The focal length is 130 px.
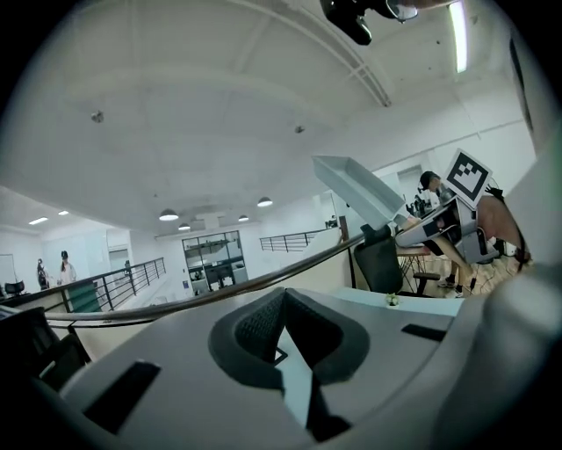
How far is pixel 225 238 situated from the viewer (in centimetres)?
659.6

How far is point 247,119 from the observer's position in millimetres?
2274

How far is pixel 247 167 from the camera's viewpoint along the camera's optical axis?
12.980 feet

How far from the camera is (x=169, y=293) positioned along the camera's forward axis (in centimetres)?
485.0

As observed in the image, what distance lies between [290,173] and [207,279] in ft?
20.58

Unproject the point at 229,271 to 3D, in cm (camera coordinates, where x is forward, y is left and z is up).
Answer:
(638.0, 277.6, -245.6)

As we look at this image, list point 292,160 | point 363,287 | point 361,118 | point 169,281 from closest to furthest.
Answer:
point 363,287 → point 361,118 → point 292,160 → point 169,281

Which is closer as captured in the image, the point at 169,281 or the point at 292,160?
the point at 292,160

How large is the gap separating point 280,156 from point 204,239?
213.94 inches

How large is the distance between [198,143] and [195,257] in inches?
216.44

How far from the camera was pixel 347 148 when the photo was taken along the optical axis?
9.675 ft

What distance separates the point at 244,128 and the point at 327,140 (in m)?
2.23

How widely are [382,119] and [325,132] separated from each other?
1.48 metres

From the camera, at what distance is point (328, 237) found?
11.029 ft

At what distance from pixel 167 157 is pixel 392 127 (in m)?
5.17

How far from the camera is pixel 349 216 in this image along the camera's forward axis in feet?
15.83

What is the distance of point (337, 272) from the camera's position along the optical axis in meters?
0.94

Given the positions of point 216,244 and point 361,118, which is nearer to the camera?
point 361,118

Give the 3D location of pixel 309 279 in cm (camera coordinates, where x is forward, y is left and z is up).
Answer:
(77.1, -16.0, -33.9)

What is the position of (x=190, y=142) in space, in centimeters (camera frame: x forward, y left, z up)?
(232.4, 204.4, 179.4)

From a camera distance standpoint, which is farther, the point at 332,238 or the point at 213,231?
the point at 213,231

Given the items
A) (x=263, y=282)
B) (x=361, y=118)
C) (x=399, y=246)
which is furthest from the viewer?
(x=361, y=118)

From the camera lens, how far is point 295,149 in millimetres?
3712
